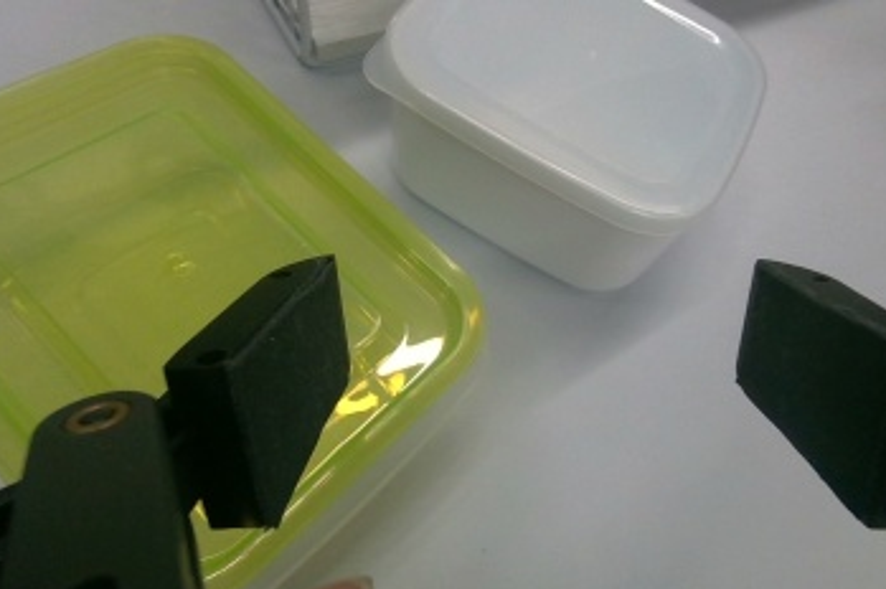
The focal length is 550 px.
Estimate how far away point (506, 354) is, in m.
0.205
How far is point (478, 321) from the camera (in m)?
0.208
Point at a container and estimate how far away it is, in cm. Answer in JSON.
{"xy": [158, 186], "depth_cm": 20.6}
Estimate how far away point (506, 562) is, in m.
0.174
